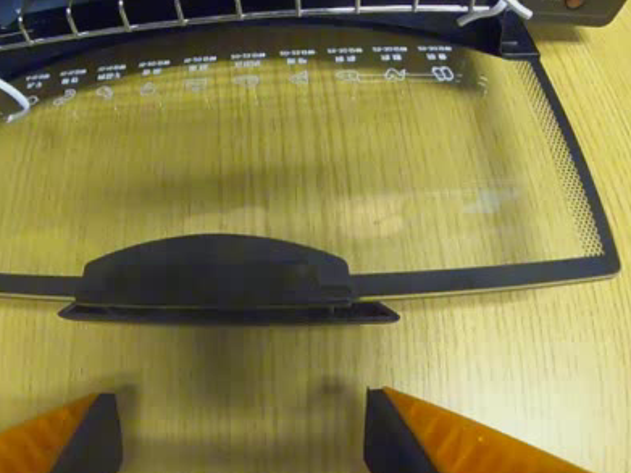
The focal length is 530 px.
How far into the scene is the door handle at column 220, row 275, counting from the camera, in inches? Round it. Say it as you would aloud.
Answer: six inches
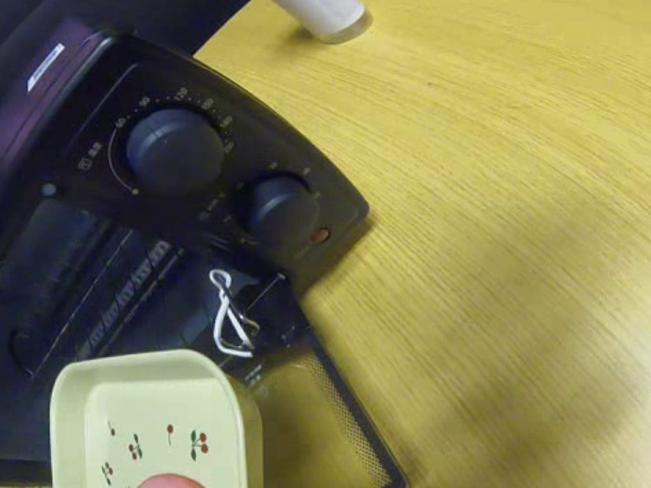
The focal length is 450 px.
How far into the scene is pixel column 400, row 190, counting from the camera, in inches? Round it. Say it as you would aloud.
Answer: eleven inches
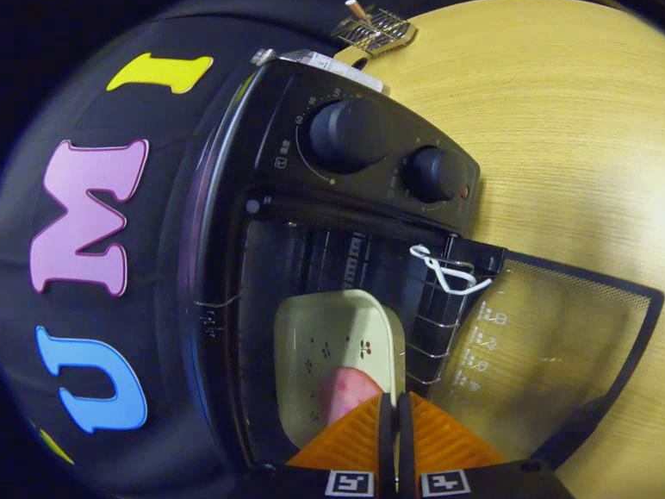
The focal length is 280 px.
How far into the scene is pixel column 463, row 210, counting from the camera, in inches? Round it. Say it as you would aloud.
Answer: seven inches
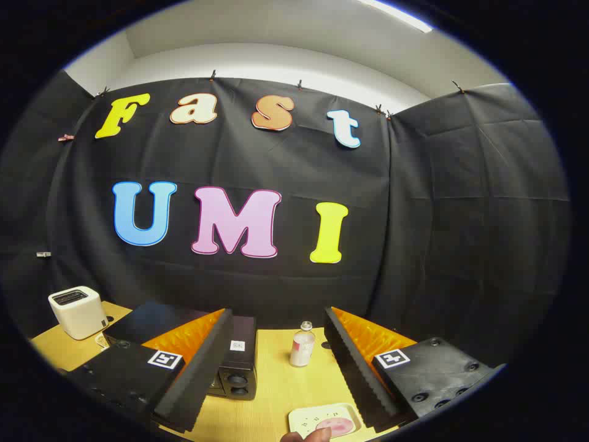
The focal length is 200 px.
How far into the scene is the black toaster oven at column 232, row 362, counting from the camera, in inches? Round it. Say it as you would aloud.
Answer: eleven inches
